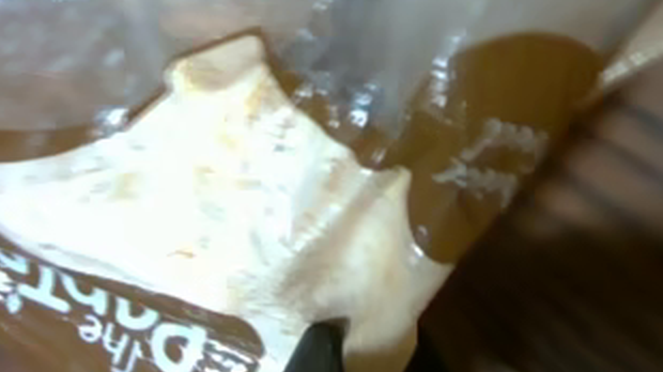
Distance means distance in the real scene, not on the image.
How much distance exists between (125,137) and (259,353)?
0.131 feet

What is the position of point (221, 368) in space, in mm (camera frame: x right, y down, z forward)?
(-17, 29, 116)

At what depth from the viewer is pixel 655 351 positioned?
0.087 metres

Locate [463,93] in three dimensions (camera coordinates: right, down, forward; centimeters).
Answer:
(1.6, -1.1, 8.1)

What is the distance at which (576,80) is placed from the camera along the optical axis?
0.079 metres

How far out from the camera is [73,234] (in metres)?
0.124

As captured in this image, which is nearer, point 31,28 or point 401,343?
point 401,343

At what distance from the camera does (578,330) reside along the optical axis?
94 millimetres

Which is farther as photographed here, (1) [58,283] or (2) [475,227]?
(1) [58,283]

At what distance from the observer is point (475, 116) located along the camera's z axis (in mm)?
81

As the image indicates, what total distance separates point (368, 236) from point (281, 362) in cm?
2.7

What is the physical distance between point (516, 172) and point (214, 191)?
0.045 metres

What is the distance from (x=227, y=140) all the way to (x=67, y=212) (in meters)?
0.038

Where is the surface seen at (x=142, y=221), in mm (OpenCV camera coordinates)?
(-30, 5, 115)

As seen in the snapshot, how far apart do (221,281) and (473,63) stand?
5.2 centimetres

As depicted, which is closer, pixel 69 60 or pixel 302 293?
pixel 302 293

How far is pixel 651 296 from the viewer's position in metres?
0.086

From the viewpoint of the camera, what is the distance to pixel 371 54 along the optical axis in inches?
3.51

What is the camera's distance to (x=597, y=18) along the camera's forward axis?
0.246ft

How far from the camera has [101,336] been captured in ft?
0.420
